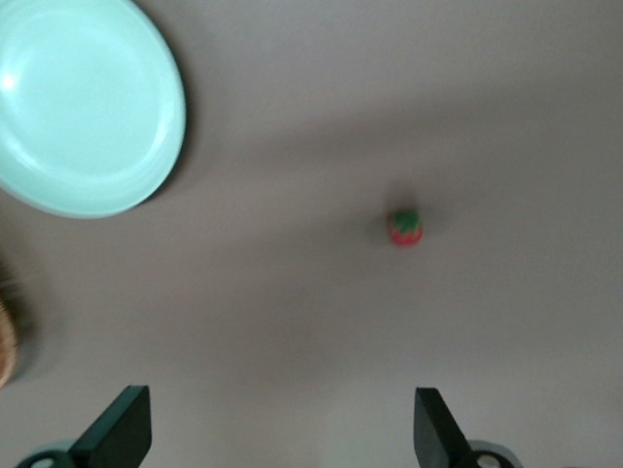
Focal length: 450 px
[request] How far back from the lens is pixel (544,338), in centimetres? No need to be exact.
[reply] 46 cm
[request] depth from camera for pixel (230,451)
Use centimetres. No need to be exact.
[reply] 55 cm
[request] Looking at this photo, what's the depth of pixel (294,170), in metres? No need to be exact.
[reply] 0.40 m
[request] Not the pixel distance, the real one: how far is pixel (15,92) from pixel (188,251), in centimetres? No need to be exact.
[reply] 20 cm
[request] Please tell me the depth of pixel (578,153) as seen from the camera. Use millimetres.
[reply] 378 mm
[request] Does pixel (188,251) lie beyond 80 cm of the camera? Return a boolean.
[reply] false
